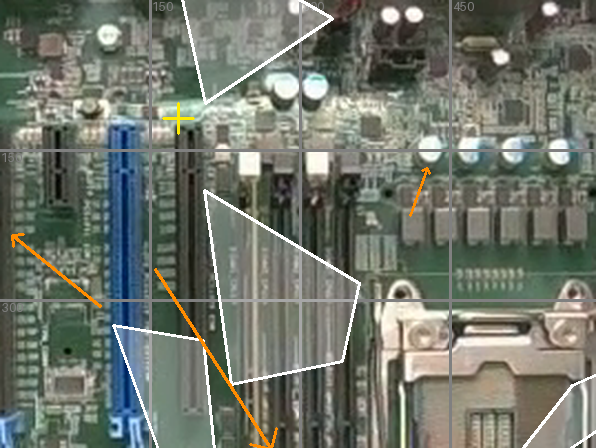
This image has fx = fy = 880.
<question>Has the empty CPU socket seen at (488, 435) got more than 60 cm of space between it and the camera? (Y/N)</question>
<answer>N.</answer>
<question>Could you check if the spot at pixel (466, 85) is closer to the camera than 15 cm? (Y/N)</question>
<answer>N.</answer>
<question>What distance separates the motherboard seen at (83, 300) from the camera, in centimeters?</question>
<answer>27.4 cm.</answer>
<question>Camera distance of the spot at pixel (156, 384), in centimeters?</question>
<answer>27.3 cm.</answer>
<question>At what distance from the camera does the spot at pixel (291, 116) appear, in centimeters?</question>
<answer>28.6 cm.</answer>
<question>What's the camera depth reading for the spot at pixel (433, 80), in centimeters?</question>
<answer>29.1 cm.</answer>
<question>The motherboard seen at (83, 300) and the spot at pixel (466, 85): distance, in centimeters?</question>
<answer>14.1 cm.</answer>
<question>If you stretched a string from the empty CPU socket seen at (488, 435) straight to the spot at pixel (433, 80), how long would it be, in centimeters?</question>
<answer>11.5 cm.</answer>
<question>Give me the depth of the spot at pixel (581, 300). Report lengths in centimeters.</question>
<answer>28.8 cm.</answer>
